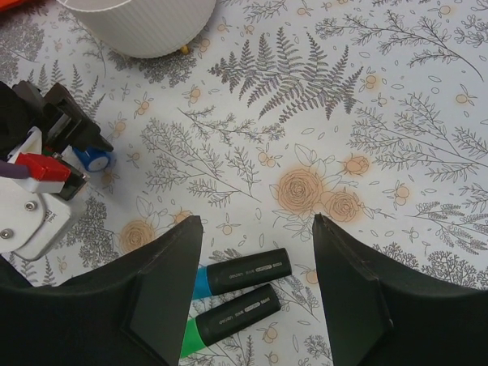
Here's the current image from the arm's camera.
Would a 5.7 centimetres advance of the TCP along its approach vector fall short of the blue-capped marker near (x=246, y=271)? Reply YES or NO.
NO
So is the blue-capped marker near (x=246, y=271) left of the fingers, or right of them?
left
